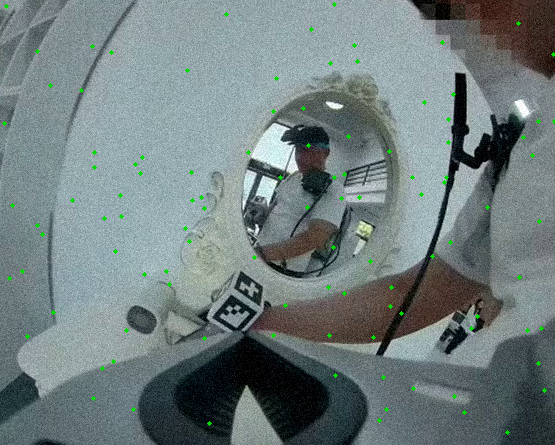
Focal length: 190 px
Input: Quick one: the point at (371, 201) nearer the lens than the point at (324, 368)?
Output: no
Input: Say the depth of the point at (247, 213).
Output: 21.6 inches
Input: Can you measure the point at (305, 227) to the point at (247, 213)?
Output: 7.4 inches
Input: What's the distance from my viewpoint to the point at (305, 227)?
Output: 23.6 inches
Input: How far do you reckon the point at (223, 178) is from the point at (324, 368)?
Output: 20.1 inches
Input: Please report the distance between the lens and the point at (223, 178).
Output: 20.0 inches
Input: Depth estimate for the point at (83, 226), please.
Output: 19.7 inches
